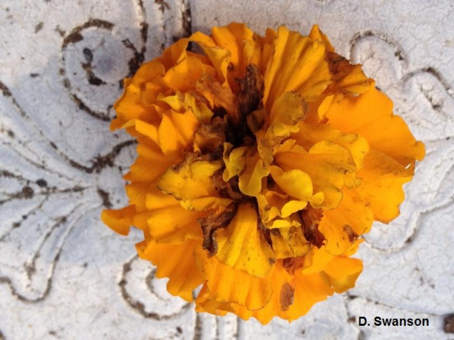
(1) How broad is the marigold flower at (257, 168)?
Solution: 76 millimeters
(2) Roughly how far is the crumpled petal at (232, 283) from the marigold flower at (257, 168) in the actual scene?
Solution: 31 millimeters
